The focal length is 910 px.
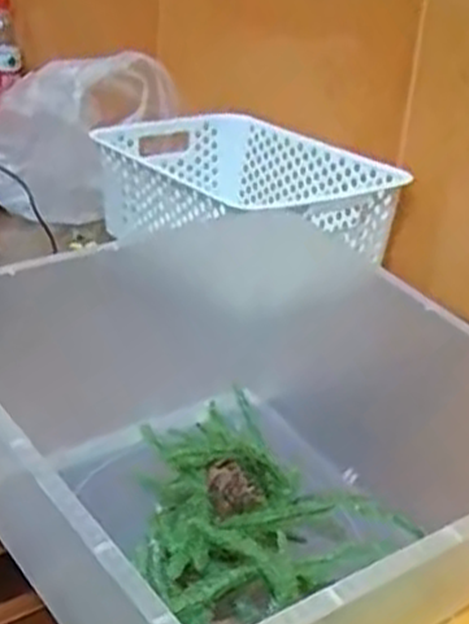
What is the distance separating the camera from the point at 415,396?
0.795 m

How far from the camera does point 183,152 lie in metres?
1.126

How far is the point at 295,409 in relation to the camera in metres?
0.762

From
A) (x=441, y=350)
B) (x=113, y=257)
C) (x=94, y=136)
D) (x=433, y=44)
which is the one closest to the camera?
(x=113, y=257)

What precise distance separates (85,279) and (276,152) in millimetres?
573

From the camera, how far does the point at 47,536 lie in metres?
0.629

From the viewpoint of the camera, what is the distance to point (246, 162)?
3.716 feet

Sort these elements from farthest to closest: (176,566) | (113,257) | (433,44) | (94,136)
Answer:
1. (94,136)
2. (433,44)
3. (113,257)
4. (176,566)

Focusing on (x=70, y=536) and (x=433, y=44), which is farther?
(x=433, y=44)

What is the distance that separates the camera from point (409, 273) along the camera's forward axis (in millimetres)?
966

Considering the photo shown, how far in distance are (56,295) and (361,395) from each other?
0.305 m

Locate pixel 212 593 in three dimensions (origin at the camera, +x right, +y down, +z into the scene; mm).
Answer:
(-12, 156, 490)

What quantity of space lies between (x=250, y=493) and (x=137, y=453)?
0.404ft

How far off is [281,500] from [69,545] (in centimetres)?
18.4

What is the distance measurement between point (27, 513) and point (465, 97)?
0.544 metres

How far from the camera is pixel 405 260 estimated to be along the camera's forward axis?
96.7 centimetres

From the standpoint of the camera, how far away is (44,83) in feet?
3.564

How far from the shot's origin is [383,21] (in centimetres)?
98.5

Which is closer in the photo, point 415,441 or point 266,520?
point 266,520

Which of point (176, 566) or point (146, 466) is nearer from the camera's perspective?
point (176, 566)

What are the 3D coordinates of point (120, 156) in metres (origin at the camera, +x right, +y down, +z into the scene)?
(-0.128, -0.172, 1.024)

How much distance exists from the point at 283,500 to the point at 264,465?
2.4 cm

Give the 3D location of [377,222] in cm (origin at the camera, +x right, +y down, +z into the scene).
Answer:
(13.7, -8.5, 91.1)
